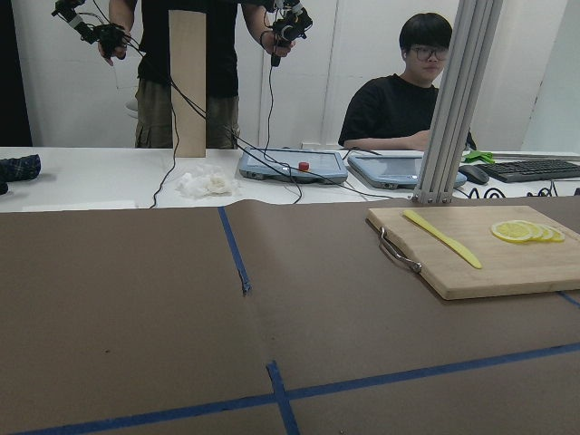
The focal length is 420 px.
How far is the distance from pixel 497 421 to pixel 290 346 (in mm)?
191

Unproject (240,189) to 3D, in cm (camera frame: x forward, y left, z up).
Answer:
(105.1, 12.4, 7.5)

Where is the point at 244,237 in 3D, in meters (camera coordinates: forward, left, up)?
(0.608, 0.067, -0.026)

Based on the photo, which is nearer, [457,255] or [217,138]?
[457,255]

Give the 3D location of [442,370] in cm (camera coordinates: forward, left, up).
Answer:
(40.3, -14.6, -14.4)

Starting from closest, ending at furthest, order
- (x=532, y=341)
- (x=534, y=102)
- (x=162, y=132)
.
(x=532, y=341) < (x=162, y=132) < (x=534, y=102)

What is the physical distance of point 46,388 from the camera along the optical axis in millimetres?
344

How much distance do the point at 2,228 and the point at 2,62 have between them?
1832mm

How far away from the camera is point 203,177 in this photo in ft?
3.374

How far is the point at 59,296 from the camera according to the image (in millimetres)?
451

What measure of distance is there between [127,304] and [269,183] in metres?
0.699

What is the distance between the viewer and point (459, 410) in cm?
36.0

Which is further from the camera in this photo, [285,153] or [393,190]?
[285,153]

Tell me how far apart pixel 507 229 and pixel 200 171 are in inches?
27.77

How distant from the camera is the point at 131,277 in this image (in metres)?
0.496

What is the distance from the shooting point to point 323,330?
1.444 feet

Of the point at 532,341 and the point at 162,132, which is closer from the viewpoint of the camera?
the point at 532,341

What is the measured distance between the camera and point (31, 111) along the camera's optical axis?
2.146m

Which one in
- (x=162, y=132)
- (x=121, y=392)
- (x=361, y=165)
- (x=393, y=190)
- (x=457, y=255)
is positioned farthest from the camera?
(x=162, y=132)

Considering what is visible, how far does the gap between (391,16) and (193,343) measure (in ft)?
8.684

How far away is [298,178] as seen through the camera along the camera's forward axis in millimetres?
1116

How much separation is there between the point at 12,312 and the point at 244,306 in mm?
233

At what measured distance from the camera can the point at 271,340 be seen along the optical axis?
420 mm
